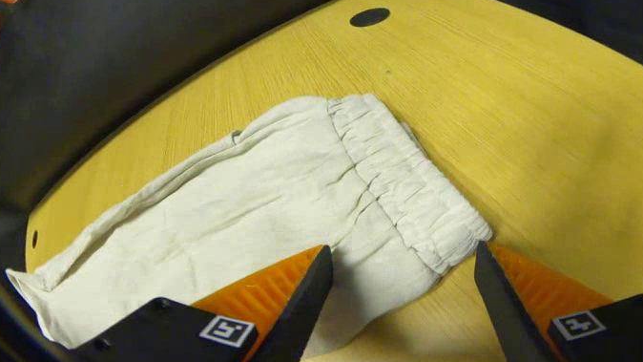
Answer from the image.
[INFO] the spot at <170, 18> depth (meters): 0.358
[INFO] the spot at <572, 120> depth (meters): 0.163
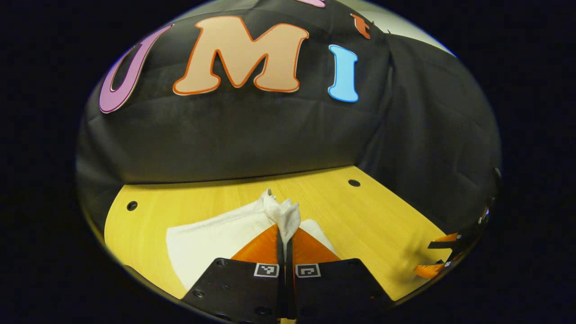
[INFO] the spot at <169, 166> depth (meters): 0.334
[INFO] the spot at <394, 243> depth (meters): 0.268
